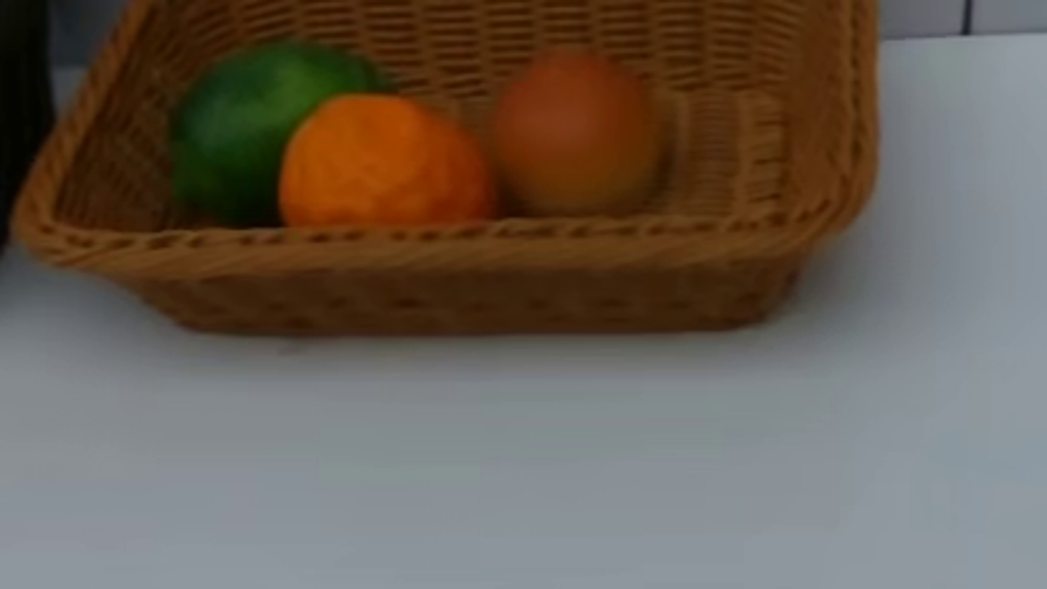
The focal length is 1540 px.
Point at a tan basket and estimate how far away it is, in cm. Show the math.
Location: (464, 279)
Opposite edges: (44, 153), (878, 123)
Size in pixels = sqrt((878 - 44)^2 + (153 - 123)^2) = 835 px
Real size ≈ 28.6 cm
Distance = focal length * real size / size in pixels = 1540 * 28.6 / 835 = 52.7 cm
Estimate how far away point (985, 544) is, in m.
0.470
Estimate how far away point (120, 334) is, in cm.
56.9
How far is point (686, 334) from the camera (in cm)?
54.3
